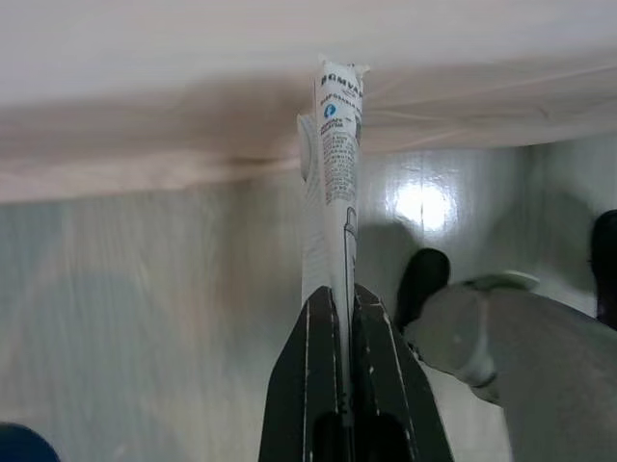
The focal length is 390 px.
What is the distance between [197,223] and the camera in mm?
691

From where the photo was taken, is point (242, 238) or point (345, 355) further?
point (242, 238)

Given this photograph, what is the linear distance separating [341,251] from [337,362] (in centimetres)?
3.7

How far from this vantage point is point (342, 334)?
88 mm

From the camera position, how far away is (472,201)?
63.1 cm

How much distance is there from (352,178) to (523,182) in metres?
0.593

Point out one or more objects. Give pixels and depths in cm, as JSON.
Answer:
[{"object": "thin white printed packet", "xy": [330, 183], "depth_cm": 12.0}]

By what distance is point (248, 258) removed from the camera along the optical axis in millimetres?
692

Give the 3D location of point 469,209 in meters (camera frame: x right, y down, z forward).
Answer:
(0.260, -0.033, 0.640)

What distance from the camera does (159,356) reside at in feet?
2.452

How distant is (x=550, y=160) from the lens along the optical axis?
602 mm

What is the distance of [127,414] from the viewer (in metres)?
0.781

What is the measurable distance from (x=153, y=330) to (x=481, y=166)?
2.123 feet

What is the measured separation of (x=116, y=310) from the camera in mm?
741

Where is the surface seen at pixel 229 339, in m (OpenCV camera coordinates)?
(-0.148, 0.202, 0.720)

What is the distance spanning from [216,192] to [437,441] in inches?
25.60

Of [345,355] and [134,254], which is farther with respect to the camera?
[134,254]
